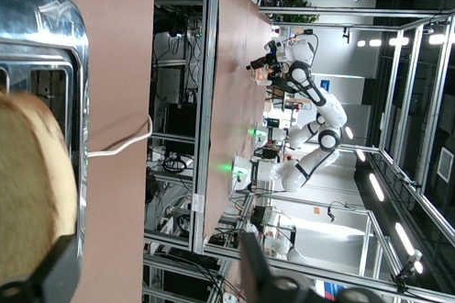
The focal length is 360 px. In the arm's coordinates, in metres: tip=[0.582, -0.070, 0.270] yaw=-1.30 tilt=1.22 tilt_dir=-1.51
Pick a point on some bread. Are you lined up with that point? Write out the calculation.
Bread: pixel (10, 178)
Where the gripper would land if it went straight down: (67, 224)
Error right in the picture: about -0.009 m
Error up in the picture: about 0.026 m
Picture right, in the arm's axes = (cos(yaw), sin(yaw)) = (cos(-1.30), sin(-1.30)) = (0.267, -0.964)
Picture up, in the arm's axes = (-sin(yaw), cos(yaw)) = (0.964, 0.267)
Move = error right * picture right + error up * picture up = -0.009 * (0.267, -0.964) + 0.026 * (0.964, 0.267) = (0.023, 0.016) m
Goal = tip + move = (0.582, -0.070) + (0.023, 0.016) = (0.605, -0.054) m
Distance to move = sqrt(0.023^2 + 0.016^2) = 0.028 m
Lined up (within 0.02 m)? 0.028 >= 0.02, so no
